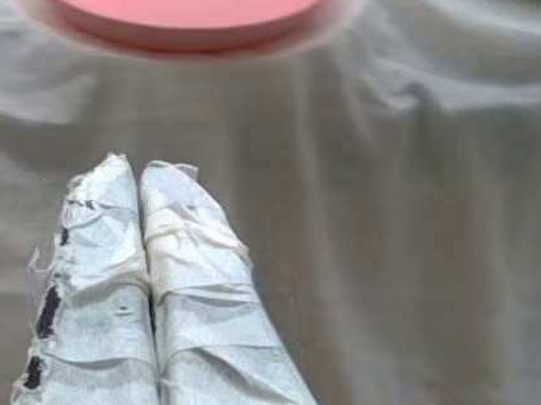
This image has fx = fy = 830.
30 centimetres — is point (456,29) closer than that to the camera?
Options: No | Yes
No
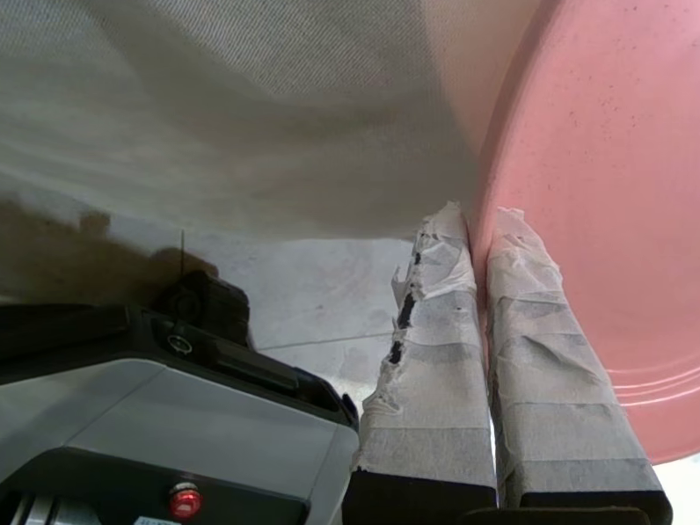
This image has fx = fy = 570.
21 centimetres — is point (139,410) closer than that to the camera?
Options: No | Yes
No
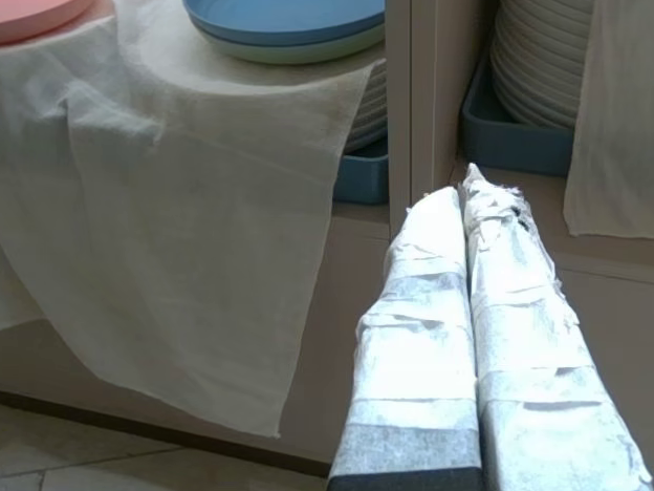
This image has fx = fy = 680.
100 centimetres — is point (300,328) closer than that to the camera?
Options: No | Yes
Yes
